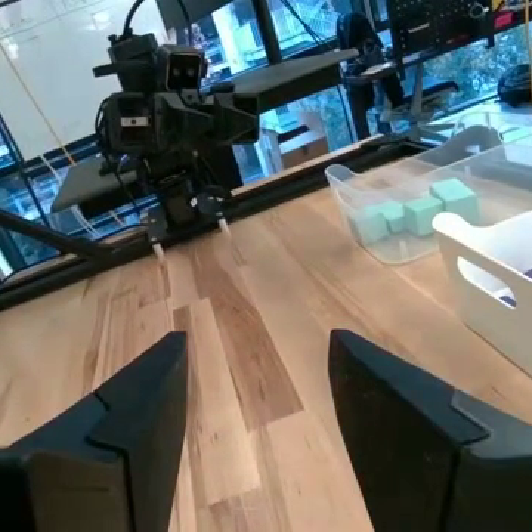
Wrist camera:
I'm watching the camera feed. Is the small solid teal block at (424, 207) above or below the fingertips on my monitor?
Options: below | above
above
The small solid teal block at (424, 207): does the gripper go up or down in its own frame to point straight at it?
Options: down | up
down
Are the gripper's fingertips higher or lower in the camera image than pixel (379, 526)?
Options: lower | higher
higher
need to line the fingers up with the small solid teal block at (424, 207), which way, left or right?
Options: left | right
right
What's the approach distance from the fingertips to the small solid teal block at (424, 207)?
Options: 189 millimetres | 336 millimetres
336 millimetres
